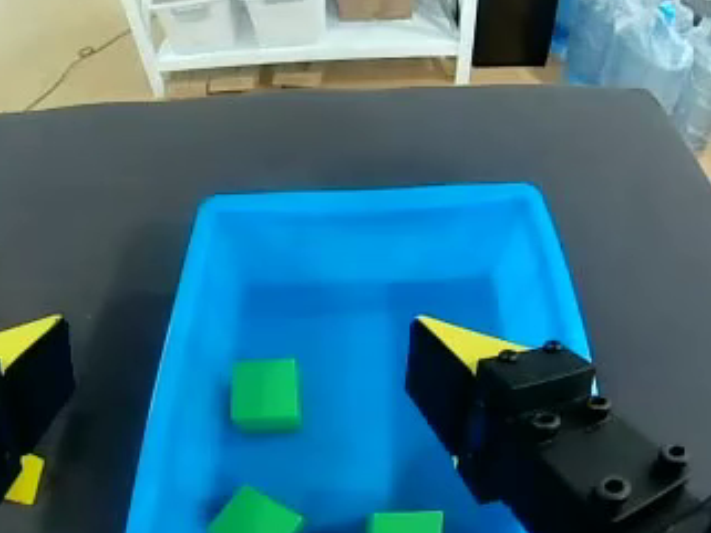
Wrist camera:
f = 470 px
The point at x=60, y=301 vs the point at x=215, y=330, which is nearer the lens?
The point at x=215, y=330.
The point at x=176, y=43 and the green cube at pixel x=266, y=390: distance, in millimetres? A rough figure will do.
1501mm.
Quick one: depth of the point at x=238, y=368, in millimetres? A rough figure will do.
221mm.
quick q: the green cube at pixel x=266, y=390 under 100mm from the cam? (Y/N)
N.
